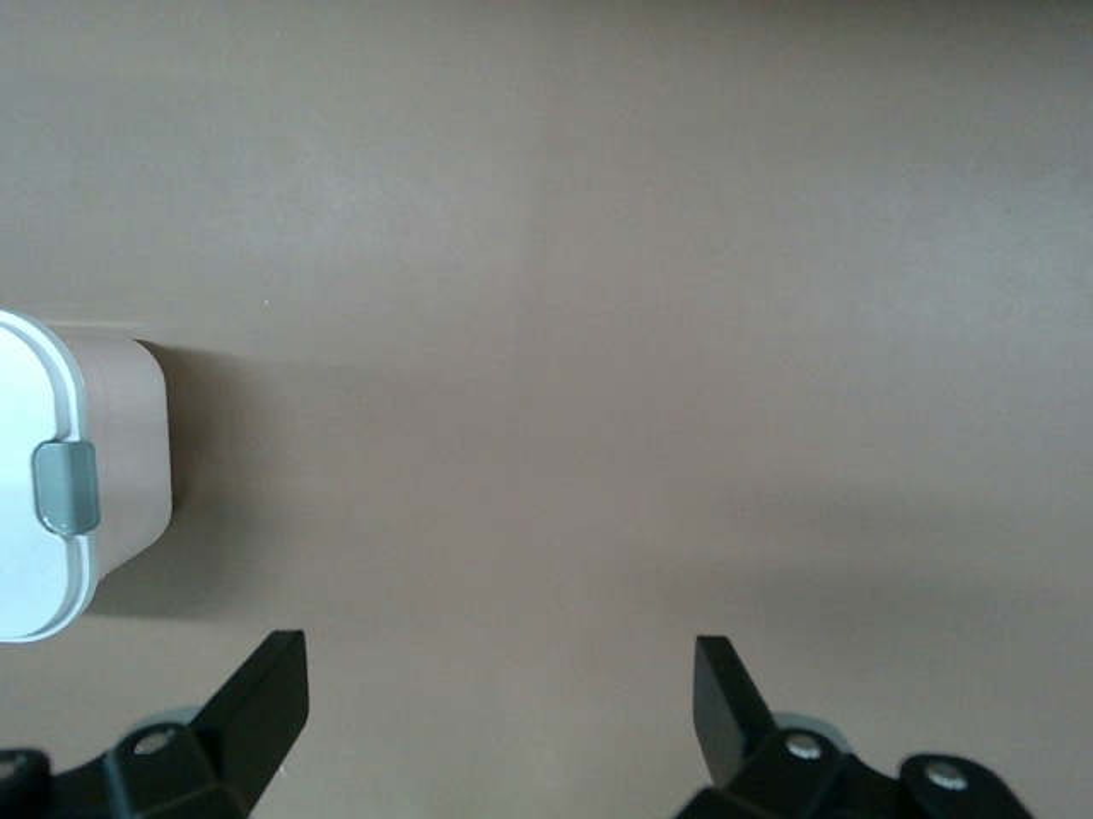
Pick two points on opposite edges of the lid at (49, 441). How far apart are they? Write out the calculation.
Real size ≈ 20.3 cm
Opposite edges: (49, 331), (49, 635)
Apparent size = 635 - 331 = 304 px
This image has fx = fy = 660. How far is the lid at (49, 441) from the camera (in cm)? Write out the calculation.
Distance from the camera = focal length · real size / apparent size = 660 · 20.3 / 304 = 44.1 cm
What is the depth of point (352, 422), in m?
0.583
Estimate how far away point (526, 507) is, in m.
0.584
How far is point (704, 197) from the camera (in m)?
0.542
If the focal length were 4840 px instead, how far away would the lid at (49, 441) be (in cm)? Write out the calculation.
Distance from the camera = focal length · real size / apparent size = 4840 · 20.3 / 304 = 323.2 cm
